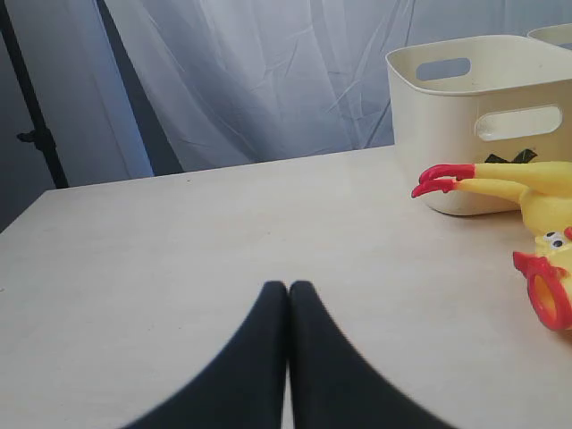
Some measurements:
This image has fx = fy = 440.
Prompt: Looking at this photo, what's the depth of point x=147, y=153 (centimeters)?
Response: 104.3 centimeters.

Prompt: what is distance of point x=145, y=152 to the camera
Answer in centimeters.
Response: 106.1 centimeters.

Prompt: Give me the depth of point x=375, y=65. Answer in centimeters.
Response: 78.1 centimeters.

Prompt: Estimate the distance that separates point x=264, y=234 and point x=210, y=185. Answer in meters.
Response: 0.175 meters.

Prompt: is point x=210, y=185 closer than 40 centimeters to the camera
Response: No.

